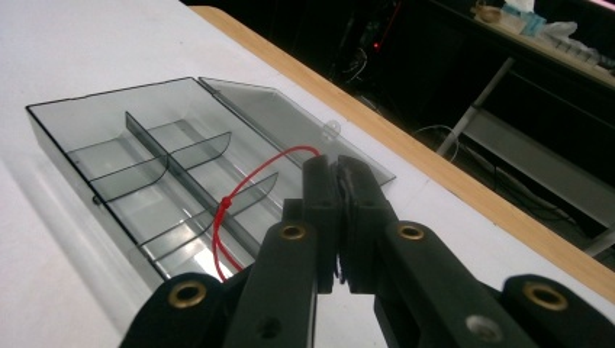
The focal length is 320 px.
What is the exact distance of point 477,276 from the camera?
0.880 feet

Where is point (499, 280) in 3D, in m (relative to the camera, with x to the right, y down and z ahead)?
(0.167, 0.093, 0.272)

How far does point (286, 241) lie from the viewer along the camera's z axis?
0.07m

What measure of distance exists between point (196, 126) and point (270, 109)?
0.307 ft

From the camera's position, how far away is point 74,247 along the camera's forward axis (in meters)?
0.19

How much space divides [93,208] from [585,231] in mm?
2100

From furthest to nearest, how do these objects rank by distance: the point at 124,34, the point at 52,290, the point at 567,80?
1. the point at 567,80
2. the point at 124,34
3. the point at 52,290

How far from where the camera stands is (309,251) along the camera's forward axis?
0.07 meters

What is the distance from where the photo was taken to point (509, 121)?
1.39 m

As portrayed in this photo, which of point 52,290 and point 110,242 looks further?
point 110,242

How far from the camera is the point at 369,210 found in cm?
7.9

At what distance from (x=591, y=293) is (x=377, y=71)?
1836mm

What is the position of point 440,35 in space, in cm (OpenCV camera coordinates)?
(62.7, -65.3, 147.5)

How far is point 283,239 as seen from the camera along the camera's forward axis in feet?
0.23

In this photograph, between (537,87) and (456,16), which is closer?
(456,16)

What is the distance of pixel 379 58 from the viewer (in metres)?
1.92

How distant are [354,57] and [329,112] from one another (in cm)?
159.4
